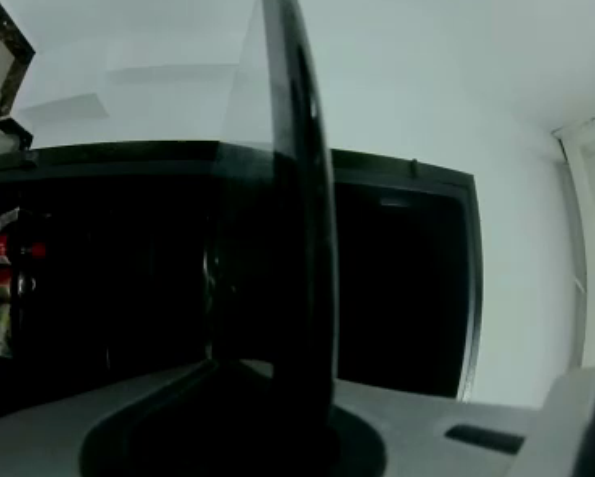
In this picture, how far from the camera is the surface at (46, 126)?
about 46.3cm

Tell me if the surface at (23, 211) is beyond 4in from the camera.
yes

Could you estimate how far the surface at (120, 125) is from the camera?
about 54.0cm

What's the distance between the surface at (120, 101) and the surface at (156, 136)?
about 17.0cm

